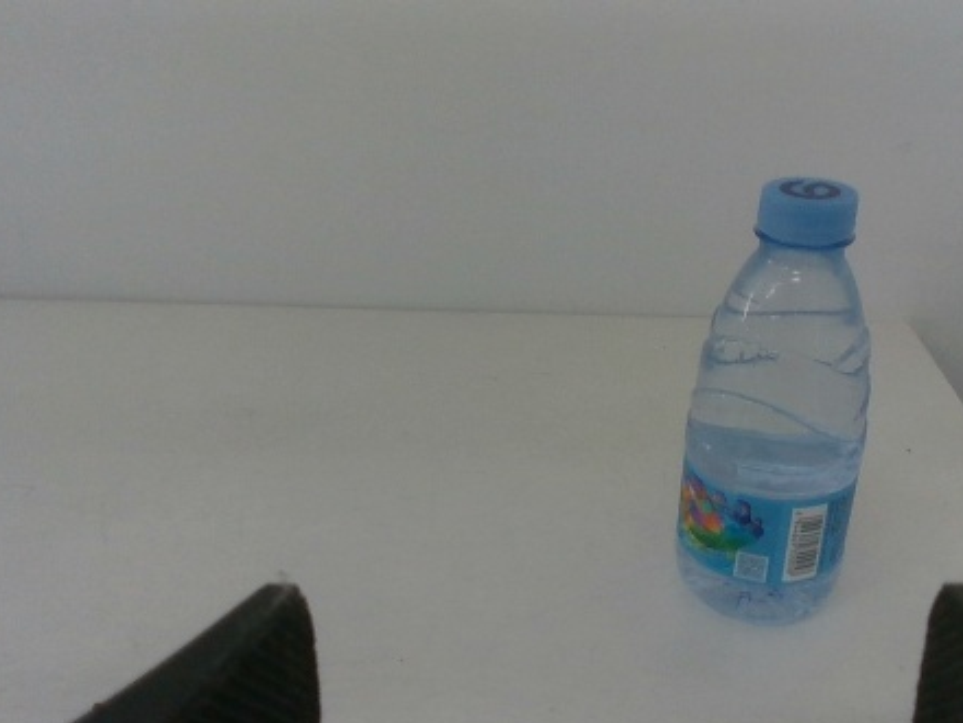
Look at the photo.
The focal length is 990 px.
Sideways adjustment for the bottle (centimeters)?
6.6 to the right
How much approach distance remains between the fingertips and the bottle (centimeters)? Number only.
21.7
